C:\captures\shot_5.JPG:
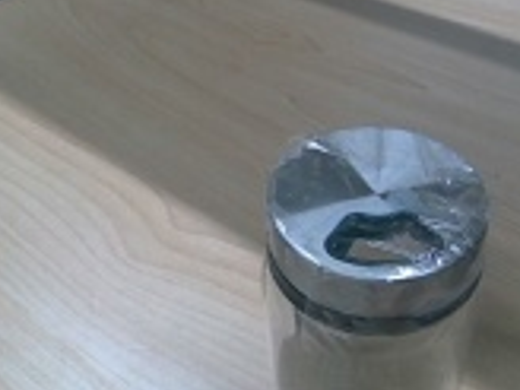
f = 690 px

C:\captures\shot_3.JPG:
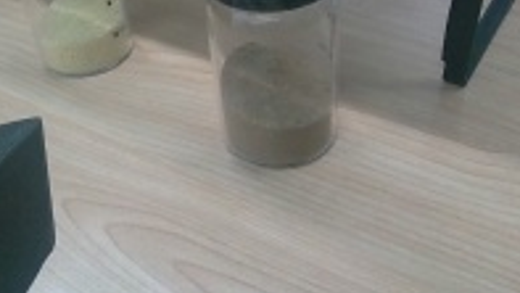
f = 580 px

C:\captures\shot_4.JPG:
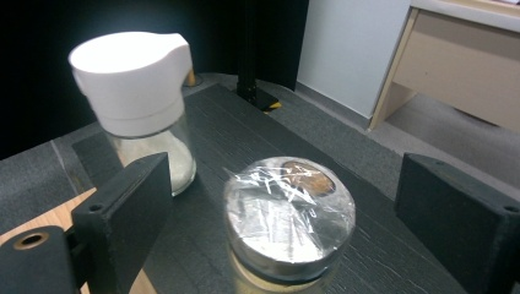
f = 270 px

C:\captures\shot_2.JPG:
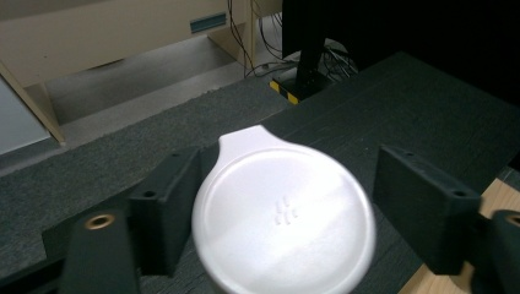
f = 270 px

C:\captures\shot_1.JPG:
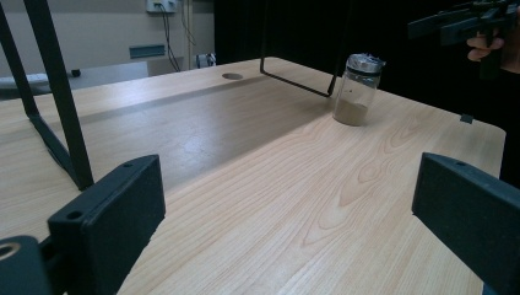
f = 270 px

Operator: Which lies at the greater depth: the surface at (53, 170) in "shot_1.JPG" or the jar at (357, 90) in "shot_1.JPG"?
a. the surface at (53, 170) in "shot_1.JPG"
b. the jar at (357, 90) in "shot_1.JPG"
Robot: b
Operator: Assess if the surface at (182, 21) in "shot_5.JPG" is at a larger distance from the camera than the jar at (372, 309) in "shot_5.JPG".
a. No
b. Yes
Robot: b
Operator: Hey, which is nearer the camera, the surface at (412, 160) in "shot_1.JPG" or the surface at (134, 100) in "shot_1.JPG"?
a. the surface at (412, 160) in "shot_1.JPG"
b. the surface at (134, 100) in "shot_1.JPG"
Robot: a
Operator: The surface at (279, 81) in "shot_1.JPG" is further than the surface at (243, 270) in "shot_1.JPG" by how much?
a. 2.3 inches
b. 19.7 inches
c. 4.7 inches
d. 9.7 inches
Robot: b
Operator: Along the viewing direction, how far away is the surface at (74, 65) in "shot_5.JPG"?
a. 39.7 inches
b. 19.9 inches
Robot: b
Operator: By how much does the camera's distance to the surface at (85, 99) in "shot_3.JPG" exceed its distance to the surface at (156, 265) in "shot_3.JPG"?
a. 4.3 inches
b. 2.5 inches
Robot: a
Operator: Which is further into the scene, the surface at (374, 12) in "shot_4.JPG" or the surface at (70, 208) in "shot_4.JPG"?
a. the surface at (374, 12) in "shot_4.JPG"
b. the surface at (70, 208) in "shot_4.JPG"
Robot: a
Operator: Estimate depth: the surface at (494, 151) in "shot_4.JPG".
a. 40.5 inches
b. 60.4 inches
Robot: b
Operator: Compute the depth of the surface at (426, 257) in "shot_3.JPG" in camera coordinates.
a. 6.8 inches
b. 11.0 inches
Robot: b
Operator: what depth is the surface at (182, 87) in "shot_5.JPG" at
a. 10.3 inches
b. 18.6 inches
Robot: b
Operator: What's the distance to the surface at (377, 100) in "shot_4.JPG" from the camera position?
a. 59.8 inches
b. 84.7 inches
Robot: a
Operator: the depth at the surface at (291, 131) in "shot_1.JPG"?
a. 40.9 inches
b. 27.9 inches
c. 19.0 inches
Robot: c
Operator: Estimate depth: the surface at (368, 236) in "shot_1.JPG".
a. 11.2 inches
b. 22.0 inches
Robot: a
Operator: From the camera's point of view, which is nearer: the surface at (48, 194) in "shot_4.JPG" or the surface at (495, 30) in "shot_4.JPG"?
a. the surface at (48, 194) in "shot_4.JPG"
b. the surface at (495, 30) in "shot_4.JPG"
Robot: b
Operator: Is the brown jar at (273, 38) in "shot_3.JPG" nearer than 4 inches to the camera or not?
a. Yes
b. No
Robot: b
